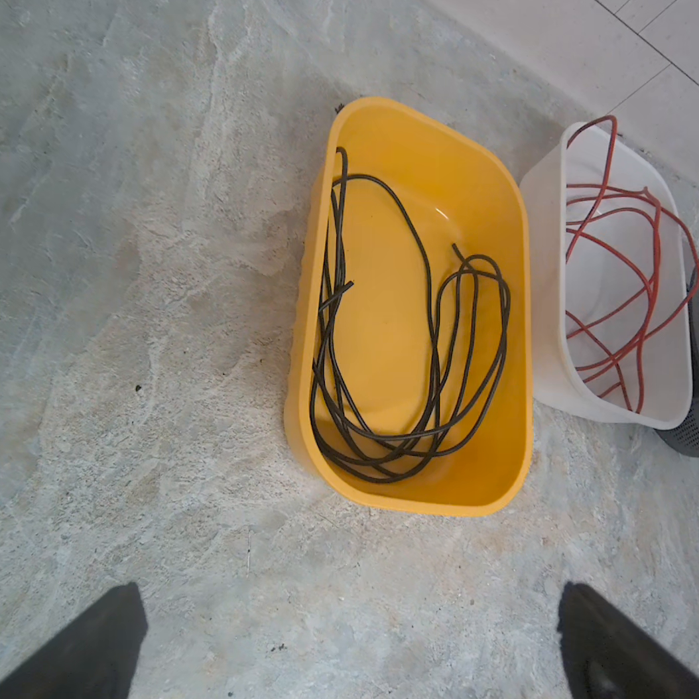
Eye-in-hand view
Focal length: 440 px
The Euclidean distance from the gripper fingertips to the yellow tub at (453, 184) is 13 in.
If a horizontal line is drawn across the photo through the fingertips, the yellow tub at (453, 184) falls above it.
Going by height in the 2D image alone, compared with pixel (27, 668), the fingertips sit higher.
